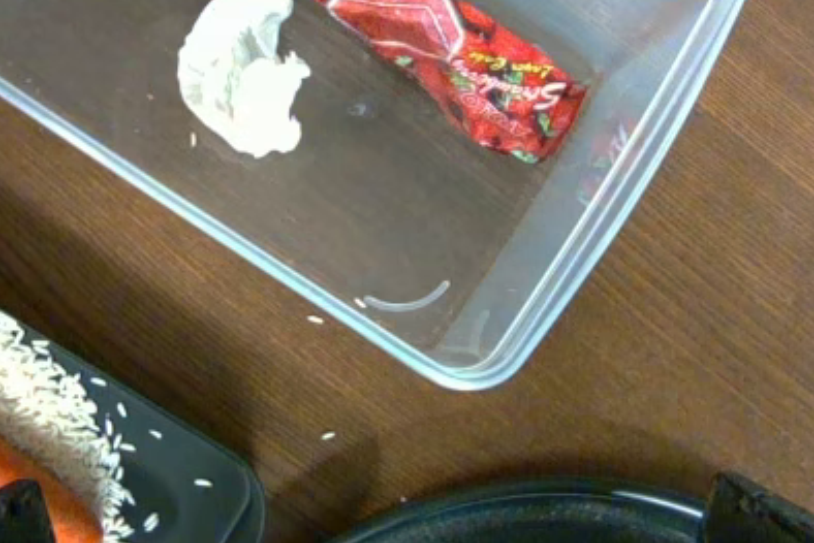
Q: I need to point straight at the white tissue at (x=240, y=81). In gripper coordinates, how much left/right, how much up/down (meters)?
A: left 0.057 meters / up 0.024 meters
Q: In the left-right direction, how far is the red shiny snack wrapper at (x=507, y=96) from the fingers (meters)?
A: right 0.057 meters
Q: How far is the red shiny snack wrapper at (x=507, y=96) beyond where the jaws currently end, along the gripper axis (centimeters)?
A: 23.8 centimeters
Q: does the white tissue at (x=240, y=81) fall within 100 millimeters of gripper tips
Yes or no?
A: no
